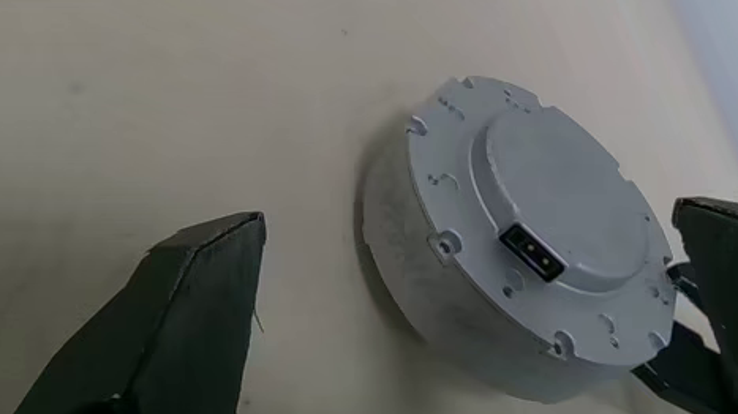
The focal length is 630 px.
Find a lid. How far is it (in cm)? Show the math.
Pixel: (555, 218)
Edge pixels: (410, 116), (619, 373)
Apparent span = sqrt((619 - 410)^2 + (373 - 116)^2) = 331 px
True span ≈ 7.8 cm
Distance from the camera = focal length * true span / apparent span = 630 * 7.8 / 331 = 14.8 cm
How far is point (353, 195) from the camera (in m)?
0.166
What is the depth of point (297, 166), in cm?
15.4
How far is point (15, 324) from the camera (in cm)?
9.5
